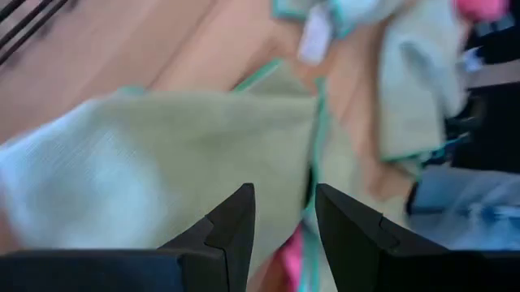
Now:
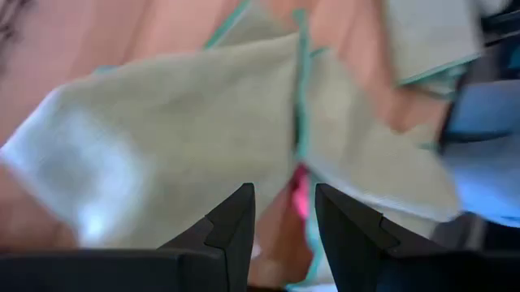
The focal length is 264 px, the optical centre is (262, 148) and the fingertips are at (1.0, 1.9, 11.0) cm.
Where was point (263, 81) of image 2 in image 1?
[285, 135]
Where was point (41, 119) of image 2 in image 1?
[65, 127]
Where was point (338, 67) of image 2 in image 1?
[341, 133]
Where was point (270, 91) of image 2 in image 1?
[291, 145]
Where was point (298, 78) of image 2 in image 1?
[313, 137]
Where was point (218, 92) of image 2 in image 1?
[246, 137]
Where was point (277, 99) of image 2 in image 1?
[296, 153]
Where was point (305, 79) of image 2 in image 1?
[319, 140]
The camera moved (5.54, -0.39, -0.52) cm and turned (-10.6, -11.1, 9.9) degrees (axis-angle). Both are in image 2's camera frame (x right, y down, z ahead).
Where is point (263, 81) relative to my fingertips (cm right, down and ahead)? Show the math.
In image 1: (285, 135)
Lens distortion: small
Without the rotation = (285, 135) rotated by (10.6, 11.1, -9.9) degrees = (332, 75)
Parallax in x = 332 - 263 = 69 px
Pixels from centre = 332 - 262 = 70 px
Depth = (focal length × move right - pixels from centre × move ahead) / parallax = (264 × 5.54 - 70 × (-0.52)) / 69 = (1462.56 - (-36.4)) / 69 = 1498.96 / 69 = 21.7 cm
Right of the camera = (x - centre x) × depth / focal length = (263 - 262) × 21.7 / 264 = 0.1 cm
Down from the camera = (y - centre y) × depth / focal length = (81 - 148) × 21.7 / 264 = -5.5 cm
Offset = (right, down, depth) - fingertips = (0.1, -5.5, 21.7) - (1.0, 1.9, 11.0) = (-0.9, -7.4, 10.7) cm
Is that point where the fingertips would close? no
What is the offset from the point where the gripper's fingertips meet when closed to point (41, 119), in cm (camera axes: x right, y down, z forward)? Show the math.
In image 1: (65, 127)
Lens distortion: small
Without the rotation = (65, 127) rotated by (10.6, 11.1, -9.9) degrees = (128, 109)
Parallax in x = 128 - 41 = 87 px
Pixels from centre = 128 - 262 = -134 px
Depth = (focal length × move right - pixels from centre × move ahead) / parallax = (264 × 5.54 - (-134) × (-0.52)) / 87 = (1462.56 - 69.68) / 87 = 1392.88 / 87 = 16.0 cm
Right of the camera ≈ -13.6 cm
Down from the camera ≈ -1.8 cm
Offset = (right, down, depth) - fingertips = (-13.6, -1.8, 16.0) - (1.0, 1.9, 11.0) = (-14.6, -3.7, 5.0) cm
Is that point where the fingertips would close? no
